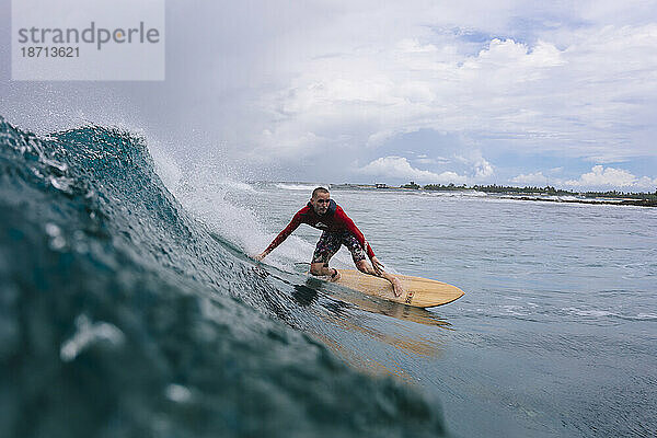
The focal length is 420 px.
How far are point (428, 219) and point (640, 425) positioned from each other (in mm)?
17644

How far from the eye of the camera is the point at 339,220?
6512 millimetres

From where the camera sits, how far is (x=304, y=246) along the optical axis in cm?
1019

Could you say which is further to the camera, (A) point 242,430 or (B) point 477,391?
(B) point 477,391

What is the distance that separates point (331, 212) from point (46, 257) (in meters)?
5.36

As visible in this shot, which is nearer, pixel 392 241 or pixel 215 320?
pixel 215 320

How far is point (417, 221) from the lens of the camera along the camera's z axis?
19047 mm

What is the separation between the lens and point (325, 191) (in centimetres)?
604

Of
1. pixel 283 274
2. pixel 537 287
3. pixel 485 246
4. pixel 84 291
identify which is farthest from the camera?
pixel 485 246

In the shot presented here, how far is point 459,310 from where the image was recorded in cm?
615

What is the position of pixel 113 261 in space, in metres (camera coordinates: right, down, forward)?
(-0.61, 0.12, 1.18)

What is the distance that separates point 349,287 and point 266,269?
137 centimetres

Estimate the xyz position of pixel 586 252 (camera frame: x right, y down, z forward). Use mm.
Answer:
(7555, 978, 12180)

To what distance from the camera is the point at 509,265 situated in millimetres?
9898

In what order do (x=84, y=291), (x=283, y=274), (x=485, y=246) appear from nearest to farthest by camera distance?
(x=84, y=291), (x=283, y=274), (x=485, y=246)

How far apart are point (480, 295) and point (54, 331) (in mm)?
7062

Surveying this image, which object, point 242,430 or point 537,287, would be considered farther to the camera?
point 537,287

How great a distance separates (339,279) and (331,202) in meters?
1.26

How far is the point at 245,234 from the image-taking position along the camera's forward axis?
28.5 feet

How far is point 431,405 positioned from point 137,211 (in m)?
2.24

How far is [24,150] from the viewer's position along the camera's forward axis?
5.37ft

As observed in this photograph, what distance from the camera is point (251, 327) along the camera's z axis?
1.34 metres

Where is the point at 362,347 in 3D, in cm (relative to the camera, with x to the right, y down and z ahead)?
(31, 117, 377)
